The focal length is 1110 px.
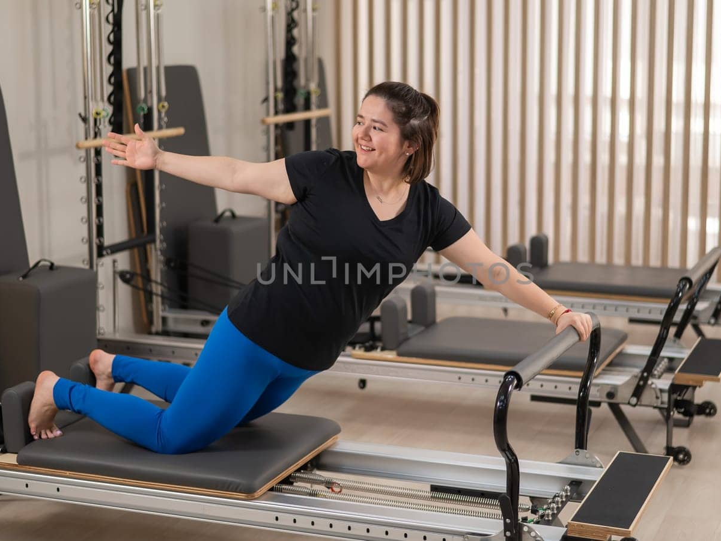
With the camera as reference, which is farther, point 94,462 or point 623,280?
point 623,280

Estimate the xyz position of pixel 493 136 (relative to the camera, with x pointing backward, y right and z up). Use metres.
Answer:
(-5.87, 0.71, 0.71)

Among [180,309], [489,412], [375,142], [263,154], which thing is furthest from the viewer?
[263,154]

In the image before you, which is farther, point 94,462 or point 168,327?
point 168,327

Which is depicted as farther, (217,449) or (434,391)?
(434,391)

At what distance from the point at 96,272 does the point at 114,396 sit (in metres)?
1.24

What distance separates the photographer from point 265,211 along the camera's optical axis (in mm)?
5826

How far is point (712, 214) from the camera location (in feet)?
18.1

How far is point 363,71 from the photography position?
6088 mm

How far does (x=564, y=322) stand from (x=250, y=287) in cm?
69

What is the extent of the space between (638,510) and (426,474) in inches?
24.1

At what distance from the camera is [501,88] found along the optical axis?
19.0 feet

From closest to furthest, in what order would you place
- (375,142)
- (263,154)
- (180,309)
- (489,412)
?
(375,142) < (489,412) < (180,309) < (263,154)

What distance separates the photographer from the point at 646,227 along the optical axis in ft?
18.3

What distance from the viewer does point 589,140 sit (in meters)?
5.67

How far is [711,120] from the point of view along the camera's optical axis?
5.46 meters

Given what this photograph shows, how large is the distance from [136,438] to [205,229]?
206 cm

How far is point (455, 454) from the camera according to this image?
8.95 feet

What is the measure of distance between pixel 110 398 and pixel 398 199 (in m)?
0.83

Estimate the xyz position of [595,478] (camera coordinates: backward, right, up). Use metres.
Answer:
(-2.49, 0.53, -0.47)

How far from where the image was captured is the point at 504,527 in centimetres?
221

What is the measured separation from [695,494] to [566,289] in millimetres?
1533

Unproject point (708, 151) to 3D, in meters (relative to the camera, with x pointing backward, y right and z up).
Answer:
(-5.44, 1.72, 0.59)
